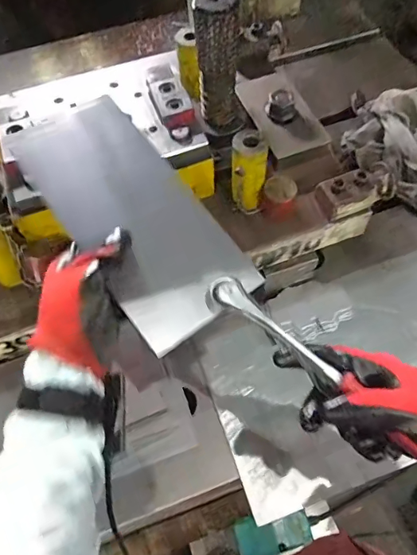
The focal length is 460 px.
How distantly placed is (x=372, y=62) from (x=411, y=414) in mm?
810

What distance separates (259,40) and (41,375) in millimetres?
600

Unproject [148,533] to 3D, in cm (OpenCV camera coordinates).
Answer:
(-15.7, 67.0, 118.6)

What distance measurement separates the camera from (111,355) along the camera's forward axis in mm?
387

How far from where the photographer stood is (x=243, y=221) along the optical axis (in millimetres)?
583

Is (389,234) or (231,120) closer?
(231,120)

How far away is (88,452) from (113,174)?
0.813 feet

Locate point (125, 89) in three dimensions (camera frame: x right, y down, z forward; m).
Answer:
(-0.103, -0.233, 0.566)

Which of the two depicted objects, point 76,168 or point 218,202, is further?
point 218,202

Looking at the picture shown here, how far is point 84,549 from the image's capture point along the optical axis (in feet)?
1.00

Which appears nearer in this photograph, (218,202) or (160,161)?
(160,161)

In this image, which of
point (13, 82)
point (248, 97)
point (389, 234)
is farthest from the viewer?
point (13, 82)

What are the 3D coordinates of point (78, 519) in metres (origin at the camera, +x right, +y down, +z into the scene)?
(-0.088, 0.164, 0.309)

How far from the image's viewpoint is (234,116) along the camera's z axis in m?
0.58

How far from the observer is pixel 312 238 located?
577 millimetres

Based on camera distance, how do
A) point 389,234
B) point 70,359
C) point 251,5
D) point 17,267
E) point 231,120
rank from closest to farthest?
point 70,359
point 17,267
point 231,120
point 389,234
point 251,5

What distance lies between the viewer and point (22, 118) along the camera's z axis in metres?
0.54

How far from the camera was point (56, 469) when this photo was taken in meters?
0.31

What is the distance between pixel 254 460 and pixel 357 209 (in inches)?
13.04

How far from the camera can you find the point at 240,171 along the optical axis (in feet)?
1.67

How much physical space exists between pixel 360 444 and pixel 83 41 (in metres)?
1.32

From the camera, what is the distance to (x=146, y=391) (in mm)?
512

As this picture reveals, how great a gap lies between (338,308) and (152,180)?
12.84 inches
